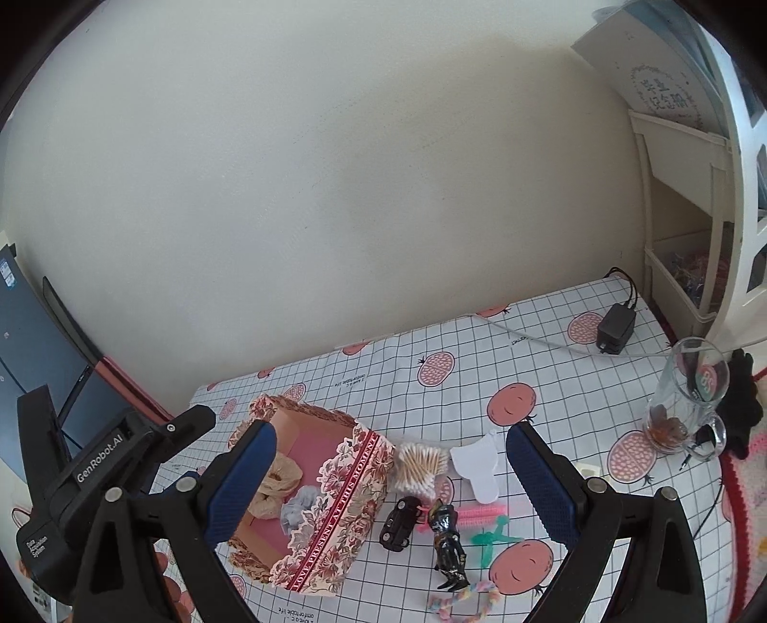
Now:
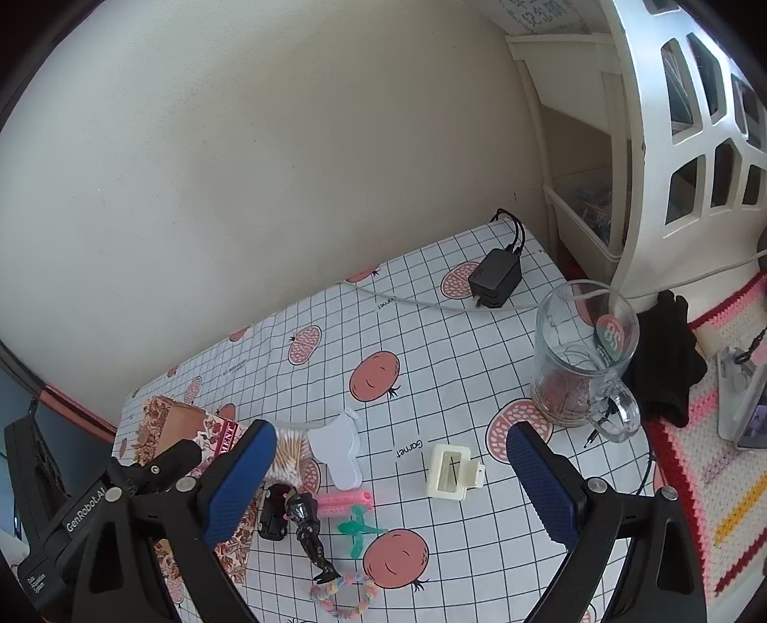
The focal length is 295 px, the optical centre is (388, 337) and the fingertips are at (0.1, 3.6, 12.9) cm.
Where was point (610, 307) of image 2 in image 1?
[699, 359]
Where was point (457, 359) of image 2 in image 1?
[585, 395]
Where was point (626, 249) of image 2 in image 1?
[719, 314]
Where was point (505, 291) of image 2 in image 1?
[624, 341]
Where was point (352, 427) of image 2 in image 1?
[494, 448]
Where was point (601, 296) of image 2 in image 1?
[702, 351]
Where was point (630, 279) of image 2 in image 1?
[718, 338]
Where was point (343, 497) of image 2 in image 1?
[481, 510]
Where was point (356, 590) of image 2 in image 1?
[477, 598]
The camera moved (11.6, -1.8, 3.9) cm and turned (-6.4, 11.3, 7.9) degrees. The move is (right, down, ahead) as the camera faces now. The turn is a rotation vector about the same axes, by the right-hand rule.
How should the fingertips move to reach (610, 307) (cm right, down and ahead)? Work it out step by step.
Same point in image 1: (699, 359)
Lens distortion: too large to triangulate
Depth ≈ 18.0 cm
Right of the camera ≈ 17.1 cm
Down from the camera ≈ -2.3 cm
Offset = (right, down, depth) - fingertips = (17.1, -2.3, 18.0) - (0.1, 3.6, 12.9) = (17.0, -5.9, 5.1) cm
Between the fingers? no
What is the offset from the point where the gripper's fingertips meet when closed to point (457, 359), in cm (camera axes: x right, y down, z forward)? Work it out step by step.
Same point in image 1: (585, 395)
Lens distortion: too large to triangulate
Depth ≈ 32.4 cm
Right of the camera = (x - centre x) * depth / focal length = (457 - 388) * 32.4 / 295 = 7.6 cm
Down from the camera = (y - centre y) * depth / focal length = (359 - 337) * 32.4 / 295 = 2.4 cm
Offset = (right, down, depth) - fingertips = (7.6, 2.4, 32.4) - (0.1, 3.6, 12.9) = (7.5, -1.2, 19.5) cm
Between the fingers? no
